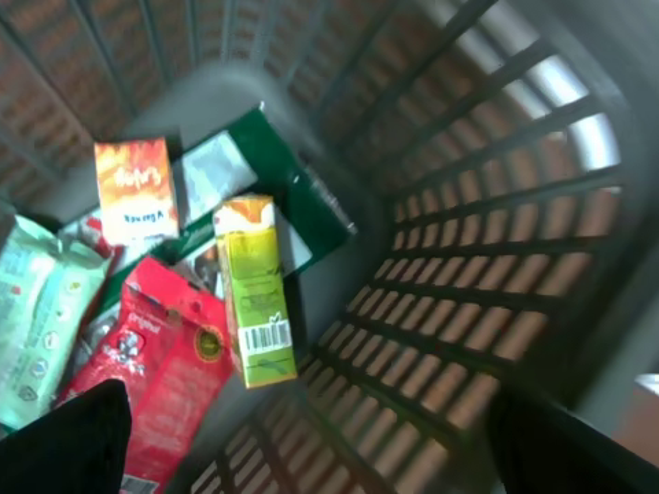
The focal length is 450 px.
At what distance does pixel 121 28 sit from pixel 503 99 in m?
0.219

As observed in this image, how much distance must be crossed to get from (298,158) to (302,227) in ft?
0.196

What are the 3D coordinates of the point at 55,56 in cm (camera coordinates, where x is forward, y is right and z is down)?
(22.6, -14.4, -10.0)

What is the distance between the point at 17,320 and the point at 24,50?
0.177 meters

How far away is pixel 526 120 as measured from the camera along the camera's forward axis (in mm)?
242

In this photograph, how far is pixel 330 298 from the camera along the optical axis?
0.378 meters

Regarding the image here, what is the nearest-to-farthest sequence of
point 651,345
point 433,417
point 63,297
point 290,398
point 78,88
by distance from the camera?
point 651,345
point 433,417
point 78,88
point 63,297
point 290,398

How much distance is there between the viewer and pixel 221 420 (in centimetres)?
34.5

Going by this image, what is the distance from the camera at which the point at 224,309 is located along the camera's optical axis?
35.3cm

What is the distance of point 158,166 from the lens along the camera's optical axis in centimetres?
32.2

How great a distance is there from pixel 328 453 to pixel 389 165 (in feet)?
0.714

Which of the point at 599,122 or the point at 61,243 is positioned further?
the point at 61,243

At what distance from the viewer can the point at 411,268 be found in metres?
0.340

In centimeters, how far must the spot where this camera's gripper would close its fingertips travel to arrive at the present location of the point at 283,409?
23.7

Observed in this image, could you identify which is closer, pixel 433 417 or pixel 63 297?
pixel 433 417

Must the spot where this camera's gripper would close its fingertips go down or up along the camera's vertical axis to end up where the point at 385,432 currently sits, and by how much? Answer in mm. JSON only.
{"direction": "down", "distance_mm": 57}

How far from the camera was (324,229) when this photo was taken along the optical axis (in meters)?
0.382

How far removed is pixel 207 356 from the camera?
336mm

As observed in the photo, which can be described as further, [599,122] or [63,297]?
[63,297]

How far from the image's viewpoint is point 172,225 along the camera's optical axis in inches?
12.51

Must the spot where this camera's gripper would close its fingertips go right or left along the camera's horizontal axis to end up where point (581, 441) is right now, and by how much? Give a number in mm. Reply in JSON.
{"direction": "right", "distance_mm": 44}

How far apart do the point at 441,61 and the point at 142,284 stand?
24.4 centimetres

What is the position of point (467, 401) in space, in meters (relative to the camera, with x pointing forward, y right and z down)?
(0.197, 0.060, 0.067)

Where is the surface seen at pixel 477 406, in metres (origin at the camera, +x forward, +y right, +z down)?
(0.190, 0.062, 0.067)

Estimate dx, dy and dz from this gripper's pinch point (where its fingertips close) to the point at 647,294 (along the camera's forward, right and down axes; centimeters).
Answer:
(7.6, 12.5, -1.6)

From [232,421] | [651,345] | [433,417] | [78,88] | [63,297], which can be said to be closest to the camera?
[651,345]

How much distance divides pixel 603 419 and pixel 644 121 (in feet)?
0.422
